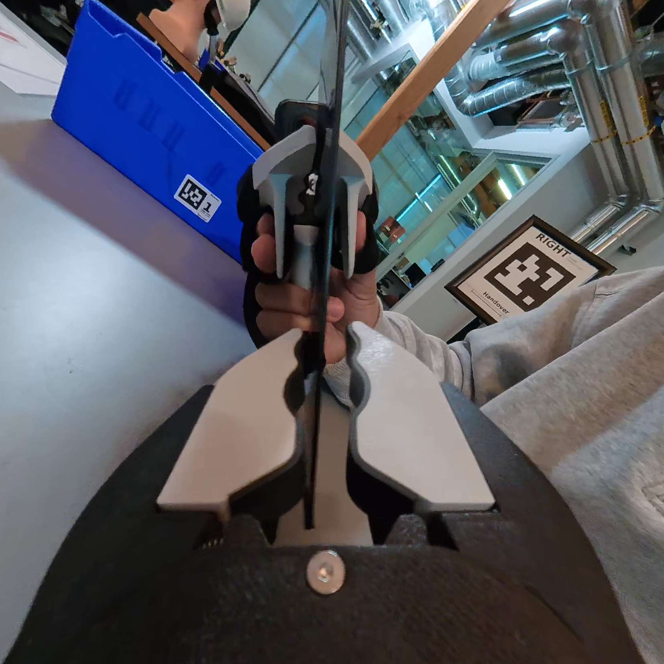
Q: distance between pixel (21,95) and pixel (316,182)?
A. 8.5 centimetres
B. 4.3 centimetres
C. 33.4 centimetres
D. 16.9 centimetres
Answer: C
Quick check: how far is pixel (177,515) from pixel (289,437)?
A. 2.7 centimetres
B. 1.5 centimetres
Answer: A
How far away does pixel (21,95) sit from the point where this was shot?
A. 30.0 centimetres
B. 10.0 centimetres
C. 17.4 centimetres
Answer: A
